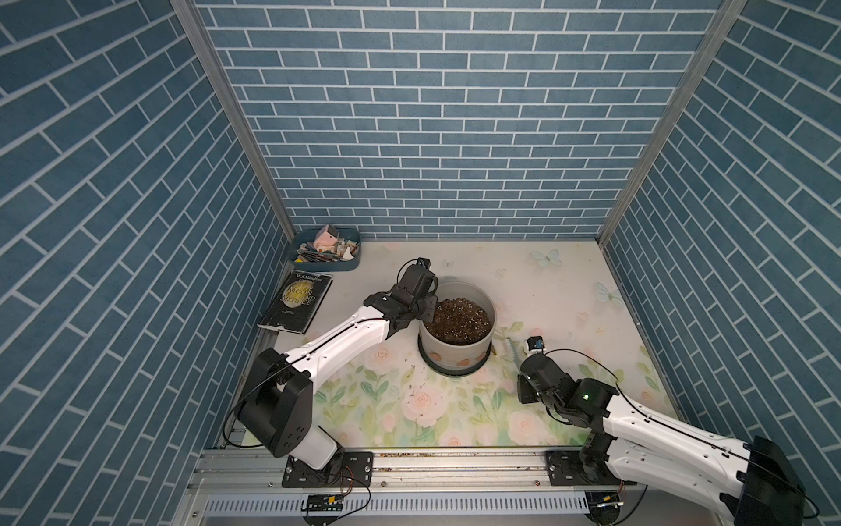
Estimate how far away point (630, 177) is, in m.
1.06
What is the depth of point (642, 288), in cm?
104.7
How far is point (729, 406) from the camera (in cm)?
73.7
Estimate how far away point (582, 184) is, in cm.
108.5
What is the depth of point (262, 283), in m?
1.05
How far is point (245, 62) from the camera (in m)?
0.80
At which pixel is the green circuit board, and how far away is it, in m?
(316, 502), 0.733 m
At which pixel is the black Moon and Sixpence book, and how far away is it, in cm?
(294, 306), 101.8 cm
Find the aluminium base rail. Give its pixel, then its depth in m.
(405, 488), 0.731 m
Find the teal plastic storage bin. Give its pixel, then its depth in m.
(346, 256), 1.116 m
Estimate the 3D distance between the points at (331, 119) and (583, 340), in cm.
98.4
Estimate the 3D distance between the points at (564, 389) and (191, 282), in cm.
84.1
